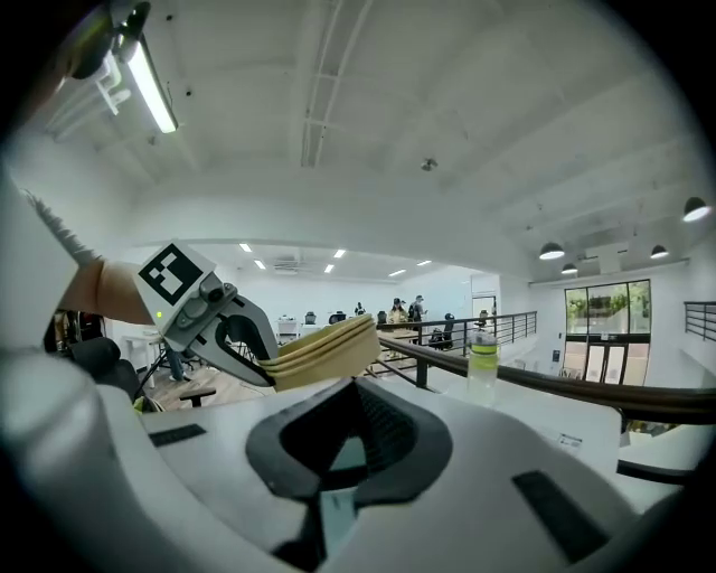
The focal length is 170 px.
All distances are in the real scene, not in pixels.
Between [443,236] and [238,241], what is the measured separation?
11.231 feet

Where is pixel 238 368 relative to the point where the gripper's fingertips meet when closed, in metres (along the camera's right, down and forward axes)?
(-0.124, 0.030, 0.048)

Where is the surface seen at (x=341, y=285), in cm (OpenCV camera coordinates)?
(-55.2, -22.7, 573.9)

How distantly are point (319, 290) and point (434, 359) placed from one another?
5.142 m

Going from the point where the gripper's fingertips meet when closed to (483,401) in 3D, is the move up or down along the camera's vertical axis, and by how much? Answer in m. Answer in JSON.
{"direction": "down", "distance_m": 0.192}

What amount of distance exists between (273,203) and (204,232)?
3.471 feet

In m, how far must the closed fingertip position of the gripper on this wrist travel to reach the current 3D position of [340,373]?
0.087

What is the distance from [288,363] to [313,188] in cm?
271.6

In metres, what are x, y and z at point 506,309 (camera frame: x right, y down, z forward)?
(4.362, 0.493, 4.043)

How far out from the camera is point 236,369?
0.500 feet

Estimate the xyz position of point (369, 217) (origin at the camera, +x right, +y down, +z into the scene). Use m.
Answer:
(0.184, -1.172, 2.512)

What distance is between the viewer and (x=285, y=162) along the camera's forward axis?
2.122 metres

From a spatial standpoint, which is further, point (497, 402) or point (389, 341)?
point (389, 341)

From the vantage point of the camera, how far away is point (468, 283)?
15.136 feet

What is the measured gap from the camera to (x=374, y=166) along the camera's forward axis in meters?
2.413

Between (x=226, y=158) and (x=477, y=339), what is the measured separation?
3476 millimetres

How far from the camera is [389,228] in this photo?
2.618 metres

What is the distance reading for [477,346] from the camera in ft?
1.040

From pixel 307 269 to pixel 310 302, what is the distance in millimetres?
1134

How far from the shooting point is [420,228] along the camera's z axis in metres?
2.789

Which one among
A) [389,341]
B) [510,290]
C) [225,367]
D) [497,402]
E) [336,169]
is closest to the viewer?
[225,367]

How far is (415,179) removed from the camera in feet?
8.876

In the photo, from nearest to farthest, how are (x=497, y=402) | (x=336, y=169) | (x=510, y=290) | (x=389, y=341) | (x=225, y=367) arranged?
(x=225, y=367)
(x=497, y=402)
(x=389, y=341)
(x=336, y=169)
(x=510, y=290)

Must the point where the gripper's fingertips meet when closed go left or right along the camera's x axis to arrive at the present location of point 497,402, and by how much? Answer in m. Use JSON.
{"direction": "right", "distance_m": 0.350}

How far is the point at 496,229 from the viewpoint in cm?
349.6

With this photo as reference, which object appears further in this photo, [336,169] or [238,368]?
[336,169]
